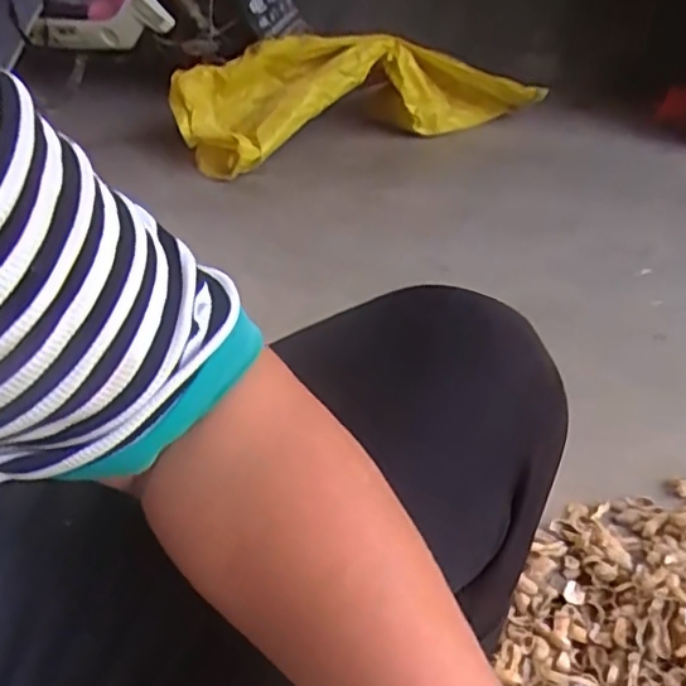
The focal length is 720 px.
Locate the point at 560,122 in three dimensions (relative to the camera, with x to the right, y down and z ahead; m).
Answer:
(0.521, -0.527, 1.716)

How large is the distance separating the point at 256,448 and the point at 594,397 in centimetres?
70.1

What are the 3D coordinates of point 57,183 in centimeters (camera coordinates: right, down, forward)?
(-8.6, -4.8, 21.6)

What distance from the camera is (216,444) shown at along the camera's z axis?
25.2cm

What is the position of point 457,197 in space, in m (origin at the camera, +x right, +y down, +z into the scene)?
(0.219, -0.280, 1.374)

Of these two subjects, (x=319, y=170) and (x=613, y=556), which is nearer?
(x=613, y=556)

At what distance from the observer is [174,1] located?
6.592 feet

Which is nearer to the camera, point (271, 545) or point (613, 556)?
point (271, 545)

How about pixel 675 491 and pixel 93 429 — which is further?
pixel 675 491

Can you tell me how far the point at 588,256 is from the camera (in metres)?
1.19

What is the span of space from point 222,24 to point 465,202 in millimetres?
1085

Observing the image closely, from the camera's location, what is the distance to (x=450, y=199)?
1.38 m

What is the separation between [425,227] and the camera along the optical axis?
1402mm

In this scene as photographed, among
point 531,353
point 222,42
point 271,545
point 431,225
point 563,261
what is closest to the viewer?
point 271,545

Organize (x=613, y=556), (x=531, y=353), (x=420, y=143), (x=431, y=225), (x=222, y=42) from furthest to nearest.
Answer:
(x=222, y=42) > (x=420, y=143) > (x=431, y=225) > (x=613, y=556) > (x=531, y=353)

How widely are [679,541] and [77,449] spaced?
64.0 centimetres

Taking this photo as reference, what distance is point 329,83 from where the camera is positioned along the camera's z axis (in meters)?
1.65

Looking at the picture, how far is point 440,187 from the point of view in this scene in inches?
56.83

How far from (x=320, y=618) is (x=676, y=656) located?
0.51 meters

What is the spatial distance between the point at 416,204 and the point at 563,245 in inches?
13.64

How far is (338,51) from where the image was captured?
1.63 m

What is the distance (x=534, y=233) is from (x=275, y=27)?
3.999 feet

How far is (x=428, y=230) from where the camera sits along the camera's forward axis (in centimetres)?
139.1
